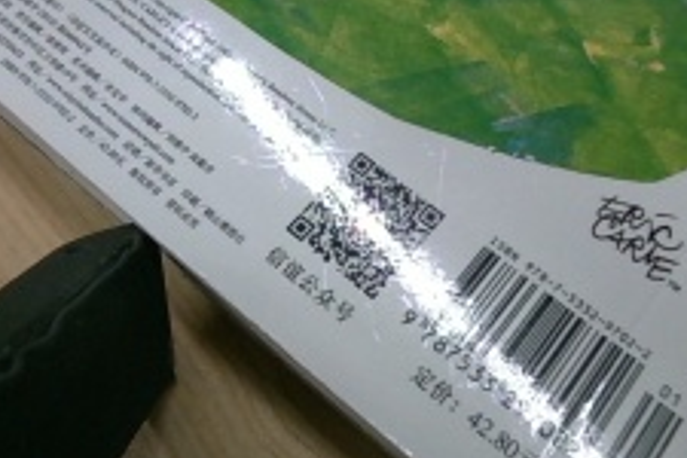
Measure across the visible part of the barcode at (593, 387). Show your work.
True span ≈ 2.8 cm
Edge pixels: (457, 283), (668, 444)
Apparent span = √((668 − 457)² + (444 − 283)²) = 265 px
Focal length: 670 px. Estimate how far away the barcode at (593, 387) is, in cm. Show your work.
Depth = focal length × true span / apparent span = 670 × 2.8 / 265 = 7.1 cm
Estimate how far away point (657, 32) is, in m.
0.091
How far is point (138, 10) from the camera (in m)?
0.091
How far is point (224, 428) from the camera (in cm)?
9.0
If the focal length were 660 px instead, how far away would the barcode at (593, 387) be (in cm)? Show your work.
Depth = focal length × true span / apparent span = 660 × 2.8 / 265 = 7.0 cm
